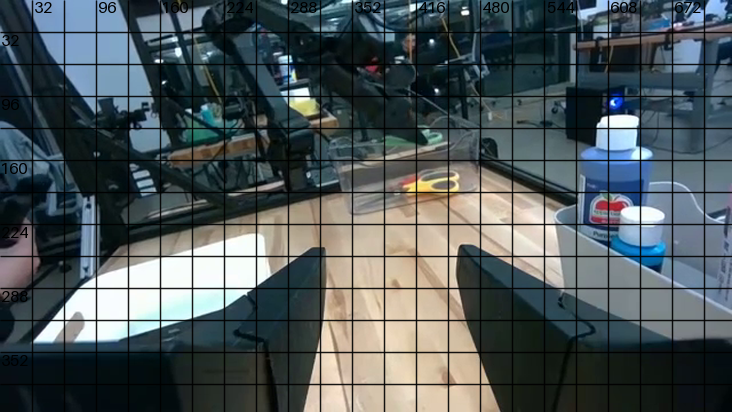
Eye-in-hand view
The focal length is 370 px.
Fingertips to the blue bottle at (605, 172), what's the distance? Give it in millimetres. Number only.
263

